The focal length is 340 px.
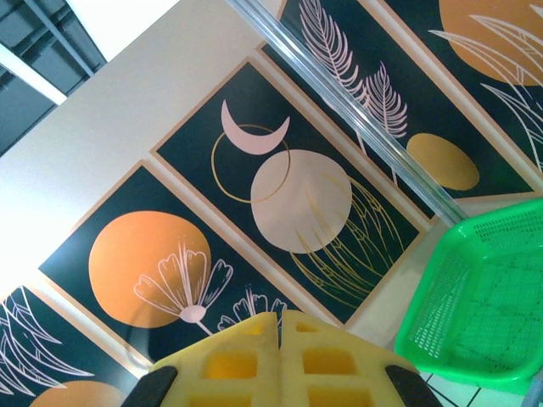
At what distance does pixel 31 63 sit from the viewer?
226.5 cm

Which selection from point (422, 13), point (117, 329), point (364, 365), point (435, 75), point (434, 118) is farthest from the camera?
point (117, 329)

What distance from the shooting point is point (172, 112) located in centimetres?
76.3

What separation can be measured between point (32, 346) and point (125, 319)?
0.19m

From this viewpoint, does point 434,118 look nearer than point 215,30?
Yes

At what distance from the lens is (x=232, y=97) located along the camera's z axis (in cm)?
79.2

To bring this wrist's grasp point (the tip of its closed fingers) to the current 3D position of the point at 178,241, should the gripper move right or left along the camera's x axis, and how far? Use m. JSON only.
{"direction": "left", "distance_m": 0.212}

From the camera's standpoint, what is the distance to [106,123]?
73.0 cm

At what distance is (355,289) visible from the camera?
32.78 inches

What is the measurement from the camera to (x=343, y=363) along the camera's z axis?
0.07 m

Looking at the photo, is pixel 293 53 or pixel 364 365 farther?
pixel 293 53

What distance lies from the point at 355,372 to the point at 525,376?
1.683 feet

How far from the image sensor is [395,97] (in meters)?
0.70

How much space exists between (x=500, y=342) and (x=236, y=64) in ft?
2.58

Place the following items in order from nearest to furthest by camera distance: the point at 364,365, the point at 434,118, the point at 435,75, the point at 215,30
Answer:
the point at 364,365
the point at 435,75
the point at 434,118
the point at 215,30

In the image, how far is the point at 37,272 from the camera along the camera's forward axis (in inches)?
27.63

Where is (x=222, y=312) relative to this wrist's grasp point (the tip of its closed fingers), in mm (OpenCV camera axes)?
(-114, 209, 680)

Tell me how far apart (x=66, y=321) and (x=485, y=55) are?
918 millimetres

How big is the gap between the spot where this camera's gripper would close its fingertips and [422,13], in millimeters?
582

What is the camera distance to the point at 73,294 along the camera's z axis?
715 mm

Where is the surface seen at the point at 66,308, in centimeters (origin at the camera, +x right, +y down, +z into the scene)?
(-43.9, 21.7, 71.2)

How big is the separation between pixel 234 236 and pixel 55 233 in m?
0.38

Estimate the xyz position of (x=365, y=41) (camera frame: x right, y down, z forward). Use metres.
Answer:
(0.181, -0.319, 0.643)

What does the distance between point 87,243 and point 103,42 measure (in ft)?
7.65

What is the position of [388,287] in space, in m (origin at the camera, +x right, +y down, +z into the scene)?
(0.295, 0.204, 0.842)

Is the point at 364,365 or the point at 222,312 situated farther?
the point at 222,312

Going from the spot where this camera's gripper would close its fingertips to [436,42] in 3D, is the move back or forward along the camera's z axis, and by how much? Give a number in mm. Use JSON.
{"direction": "forward", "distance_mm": 441}
